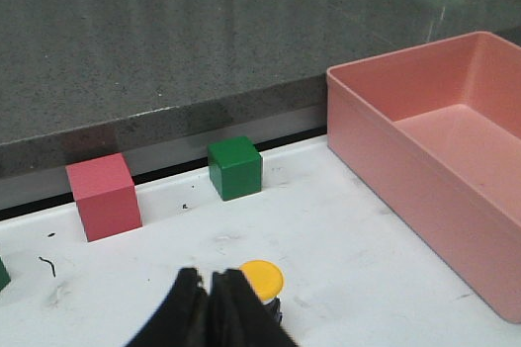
Measured end to end, the pink cube at (102, 185) is approximately 81 millimetres.
Of the two, the pink cube at (102, 185) and the pink bin, the farther is the pink bin.
To grasp the pink cube at (102, 185), the gripper must open about 58 millimetres.
